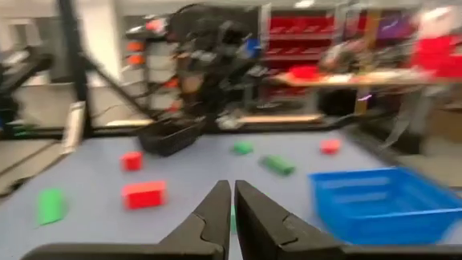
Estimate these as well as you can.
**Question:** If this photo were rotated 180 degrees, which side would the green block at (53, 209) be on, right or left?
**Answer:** right

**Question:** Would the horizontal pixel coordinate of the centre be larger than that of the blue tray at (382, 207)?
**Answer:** no

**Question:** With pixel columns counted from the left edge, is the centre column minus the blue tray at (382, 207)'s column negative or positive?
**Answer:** negative

